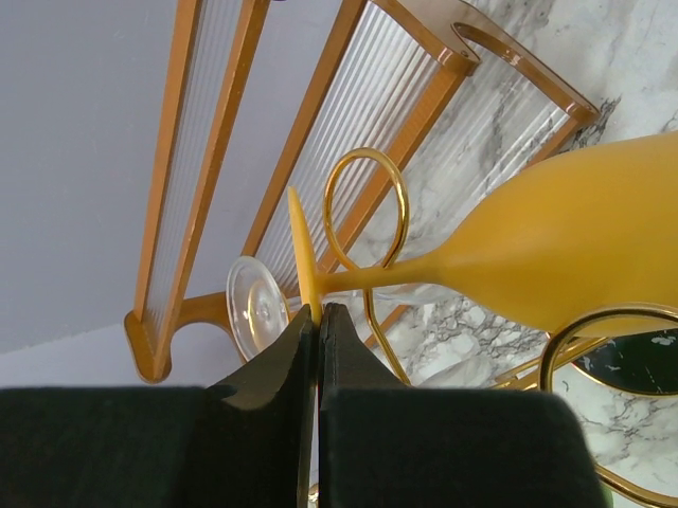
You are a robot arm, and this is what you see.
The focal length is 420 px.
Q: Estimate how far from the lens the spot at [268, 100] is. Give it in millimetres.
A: It's roughly 590 millimetres from the lens.
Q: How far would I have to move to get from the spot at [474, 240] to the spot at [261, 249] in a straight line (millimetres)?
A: 438 millimetres or so.
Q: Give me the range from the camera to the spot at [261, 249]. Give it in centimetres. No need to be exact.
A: About 56 centimetres from the camera.
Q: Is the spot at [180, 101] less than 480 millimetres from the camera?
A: Yes.
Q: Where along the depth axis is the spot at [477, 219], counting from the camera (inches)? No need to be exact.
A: I'd estimate 6 inches.
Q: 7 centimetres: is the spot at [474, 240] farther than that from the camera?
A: Yes.
